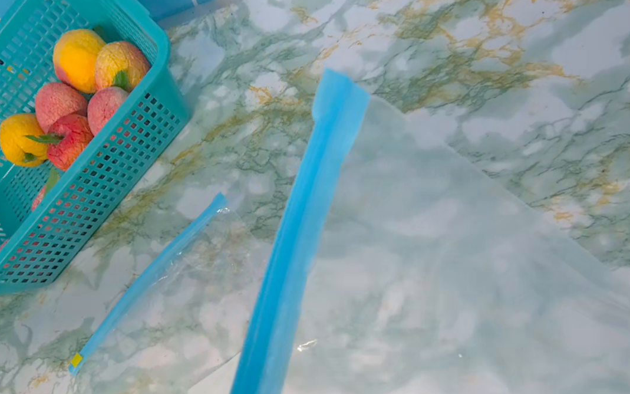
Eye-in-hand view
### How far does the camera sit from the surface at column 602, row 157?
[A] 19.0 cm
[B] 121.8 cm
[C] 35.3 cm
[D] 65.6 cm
[C]

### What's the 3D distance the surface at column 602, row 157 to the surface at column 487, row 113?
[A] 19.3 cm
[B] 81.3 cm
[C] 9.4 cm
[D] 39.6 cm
[C]

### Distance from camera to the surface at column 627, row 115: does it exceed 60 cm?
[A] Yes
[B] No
[B]

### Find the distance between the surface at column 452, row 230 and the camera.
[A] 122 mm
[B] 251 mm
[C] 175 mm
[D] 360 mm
[D]

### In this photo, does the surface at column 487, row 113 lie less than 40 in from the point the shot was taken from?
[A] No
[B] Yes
[B]

